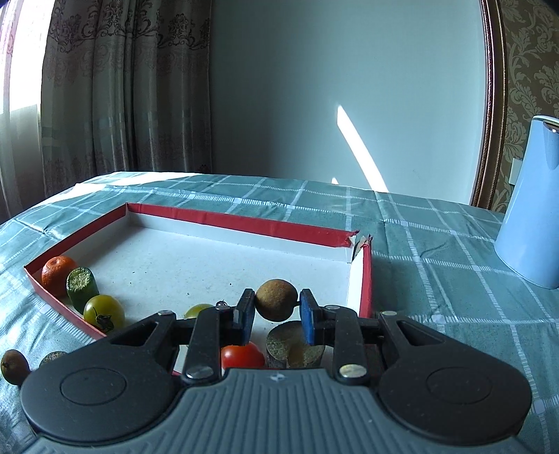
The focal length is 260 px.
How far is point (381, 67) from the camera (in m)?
0.771
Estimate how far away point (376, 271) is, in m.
0.263
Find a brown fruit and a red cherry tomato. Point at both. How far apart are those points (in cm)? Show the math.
Brown fruit: pixel (276, 295), depth: about 13.2 cm
Red cherry tomato: pixel (247, 357), depth: about 14.5 cm
Difference in the image plane: about 4.6 cm
Depth difference = 14.5 - 13.2 = 1.3 cm
Total distance = sqrt(difference in the image plane^2 + depth difference^2) = sqrt(4.6^2 + 1.3^2) = 4.8 cm
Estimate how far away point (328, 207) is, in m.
0.429
